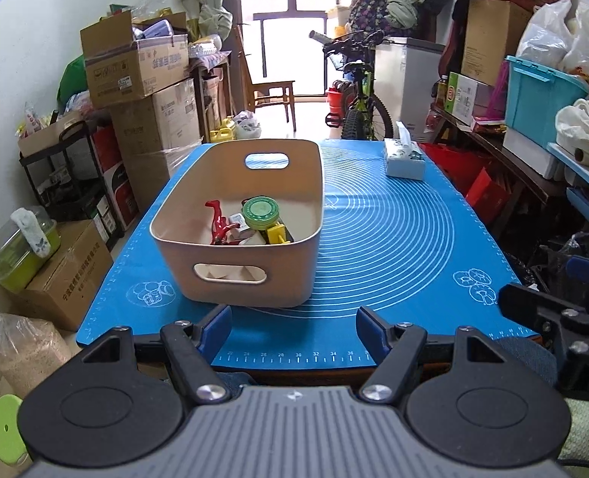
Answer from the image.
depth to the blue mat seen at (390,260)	16.2 inches
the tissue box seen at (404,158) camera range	23.1 inches
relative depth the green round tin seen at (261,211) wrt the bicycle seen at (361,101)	-31.0 inches
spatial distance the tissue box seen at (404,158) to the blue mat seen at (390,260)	11.6 inches
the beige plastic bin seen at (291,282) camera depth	12.1 inches
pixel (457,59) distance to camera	41.2 inches
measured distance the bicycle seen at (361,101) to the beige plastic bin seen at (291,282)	44.5 inches
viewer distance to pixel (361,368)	11.1 inches
